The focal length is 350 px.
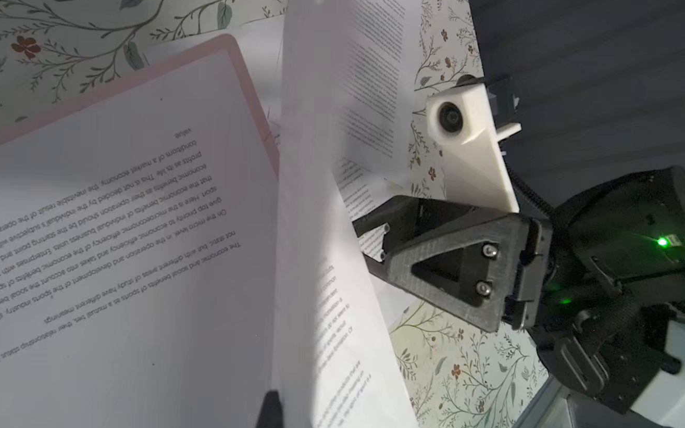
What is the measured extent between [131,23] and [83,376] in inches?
9.34

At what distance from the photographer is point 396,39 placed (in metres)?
0.485

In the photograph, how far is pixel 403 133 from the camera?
476 millimetres

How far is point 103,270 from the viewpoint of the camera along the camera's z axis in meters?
0.168

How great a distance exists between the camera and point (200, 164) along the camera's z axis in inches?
6.90

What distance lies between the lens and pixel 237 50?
17.5 centimetres

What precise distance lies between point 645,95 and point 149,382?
711mm

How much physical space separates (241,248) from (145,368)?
0.275 feet

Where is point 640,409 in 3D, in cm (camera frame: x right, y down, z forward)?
(17.0, 10.7, 24.1)

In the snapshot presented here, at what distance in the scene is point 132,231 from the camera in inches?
6.68

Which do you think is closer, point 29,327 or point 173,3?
point 29,327

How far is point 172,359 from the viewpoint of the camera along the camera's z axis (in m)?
0.186

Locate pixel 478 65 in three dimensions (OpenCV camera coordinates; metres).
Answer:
(0.220, -0.232, 0.635)

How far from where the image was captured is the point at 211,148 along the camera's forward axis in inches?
6.93

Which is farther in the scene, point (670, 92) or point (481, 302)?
point (670, 92)

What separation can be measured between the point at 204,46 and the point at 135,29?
13.6cm

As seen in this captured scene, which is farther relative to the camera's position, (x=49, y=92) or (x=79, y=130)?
(x=49, y=92)

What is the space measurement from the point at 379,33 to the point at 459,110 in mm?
276

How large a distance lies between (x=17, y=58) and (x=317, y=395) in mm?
265

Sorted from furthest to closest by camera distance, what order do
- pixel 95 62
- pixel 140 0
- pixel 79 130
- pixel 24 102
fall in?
pixel 140 0 → pixel 95 62 → pixel 24 102 → pixel 79 130

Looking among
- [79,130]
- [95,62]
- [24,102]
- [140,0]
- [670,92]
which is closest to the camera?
[79,130]

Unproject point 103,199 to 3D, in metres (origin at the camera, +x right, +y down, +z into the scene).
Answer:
(-0.124, -0.007, 0.163)

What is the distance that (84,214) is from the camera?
6.33 inches
